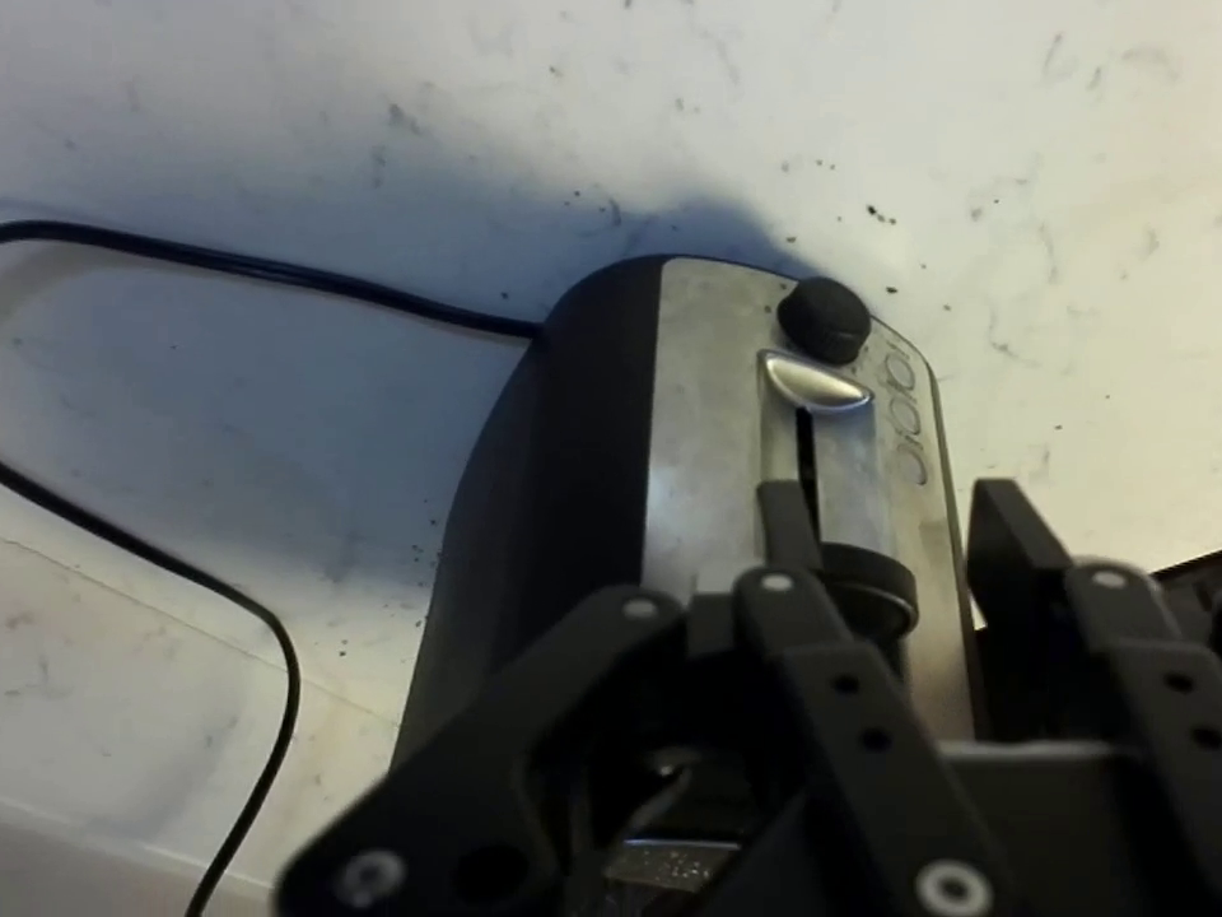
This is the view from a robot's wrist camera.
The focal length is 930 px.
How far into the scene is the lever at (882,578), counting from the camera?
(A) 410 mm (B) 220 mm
B
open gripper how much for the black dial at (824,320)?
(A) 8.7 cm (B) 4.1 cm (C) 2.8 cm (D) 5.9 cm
C
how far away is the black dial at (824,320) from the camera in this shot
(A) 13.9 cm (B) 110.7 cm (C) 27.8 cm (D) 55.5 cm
C
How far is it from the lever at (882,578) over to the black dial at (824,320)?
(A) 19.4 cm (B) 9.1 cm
B
